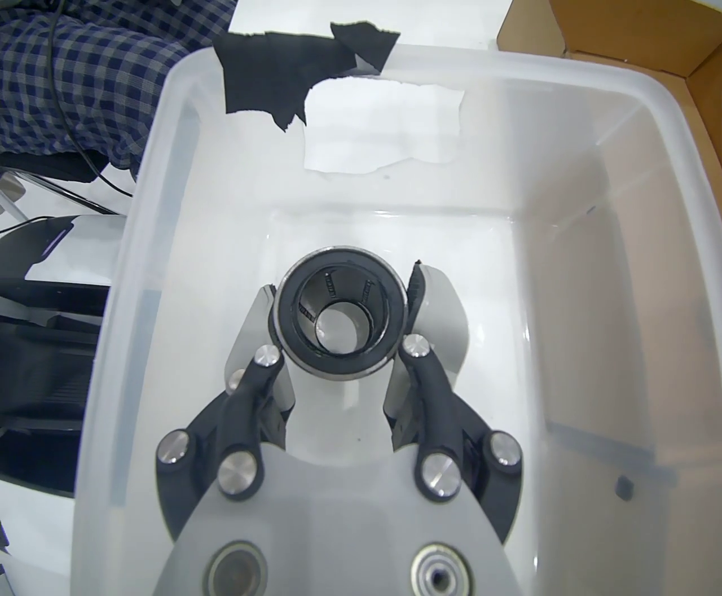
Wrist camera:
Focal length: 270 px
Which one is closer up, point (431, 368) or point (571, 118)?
Point (431, 368).
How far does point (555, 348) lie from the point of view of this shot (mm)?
143 mm.
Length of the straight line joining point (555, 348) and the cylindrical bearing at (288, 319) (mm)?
Just about 145 mm.
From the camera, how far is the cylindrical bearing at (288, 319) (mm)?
The depth is 103 mm.
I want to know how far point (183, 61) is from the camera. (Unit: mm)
About 94 mm.
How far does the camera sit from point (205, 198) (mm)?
The camera is 128 mm from point (205, 198).
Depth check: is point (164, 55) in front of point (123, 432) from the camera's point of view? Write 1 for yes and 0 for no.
0
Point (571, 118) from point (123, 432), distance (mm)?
Around 208 mm.
